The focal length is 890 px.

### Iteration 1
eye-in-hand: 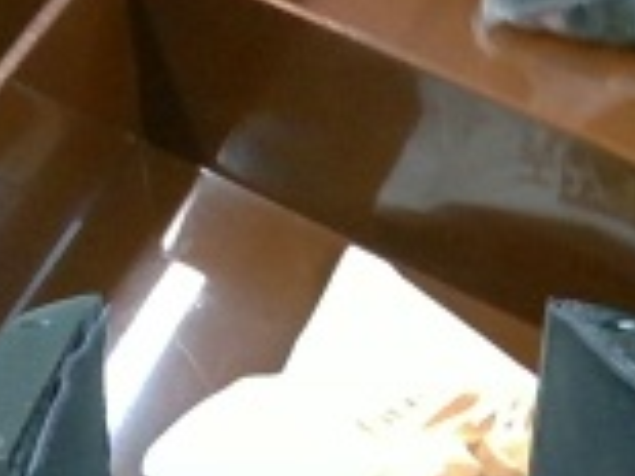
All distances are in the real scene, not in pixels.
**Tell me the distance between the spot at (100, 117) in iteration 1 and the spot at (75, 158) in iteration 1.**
about 8 millimetres

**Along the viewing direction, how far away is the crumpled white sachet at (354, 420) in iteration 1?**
about 131 millimetres


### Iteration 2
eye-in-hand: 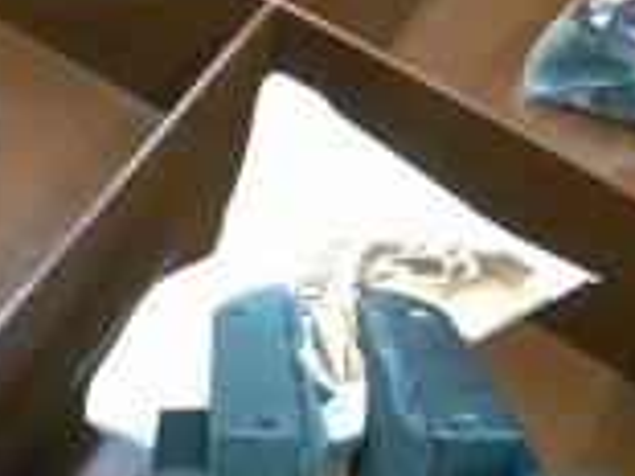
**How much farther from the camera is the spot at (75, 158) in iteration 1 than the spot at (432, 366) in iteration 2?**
53 millimetres


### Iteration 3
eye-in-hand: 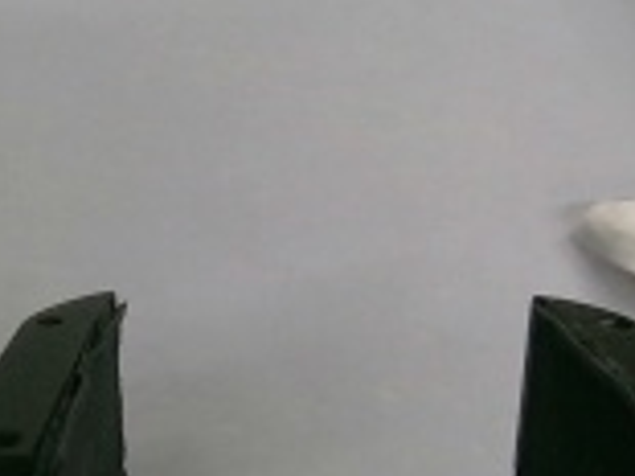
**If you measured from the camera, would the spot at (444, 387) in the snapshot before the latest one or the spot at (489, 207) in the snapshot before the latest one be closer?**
the spot at (444, 387) in the snapshot before the latest one

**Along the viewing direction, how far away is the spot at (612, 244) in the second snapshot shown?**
about 168 millimetres

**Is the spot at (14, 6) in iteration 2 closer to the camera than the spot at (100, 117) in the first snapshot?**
no

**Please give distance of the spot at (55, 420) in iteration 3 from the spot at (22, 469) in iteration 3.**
about 8 millimetres

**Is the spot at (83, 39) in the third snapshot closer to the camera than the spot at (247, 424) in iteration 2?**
no

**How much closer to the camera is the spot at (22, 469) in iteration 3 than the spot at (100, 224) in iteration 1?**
89 millimetres

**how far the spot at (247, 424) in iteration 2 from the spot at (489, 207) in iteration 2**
about 111 millimetres

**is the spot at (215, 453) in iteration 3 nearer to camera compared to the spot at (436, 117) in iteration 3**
yes

